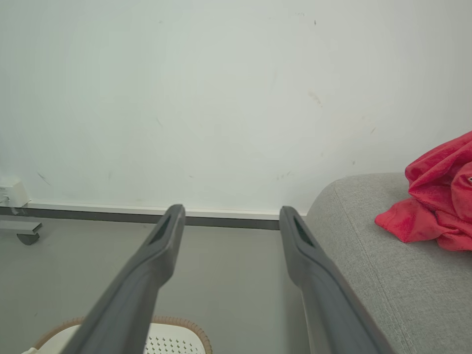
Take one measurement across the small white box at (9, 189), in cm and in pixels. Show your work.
Real size ≈ 11.0 cm
Edge pixels: (4, 179), (19, 206)
Apparent size = √((19 − 4)² + (206 − 179)²) = 31 px
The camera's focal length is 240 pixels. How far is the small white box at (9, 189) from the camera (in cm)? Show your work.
Depth = focal length × real size / apparent size = 240 × 11.0 / 31 = 85.2 cm
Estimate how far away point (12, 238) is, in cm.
83.1
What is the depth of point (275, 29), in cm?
54.1
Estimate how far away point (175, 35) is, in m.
0.570
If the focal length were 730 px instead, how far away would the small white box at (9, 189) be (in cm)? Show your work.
Depth = focal length × real size / apparent size = 730 × 11.0 / 31 = 259.0 cm
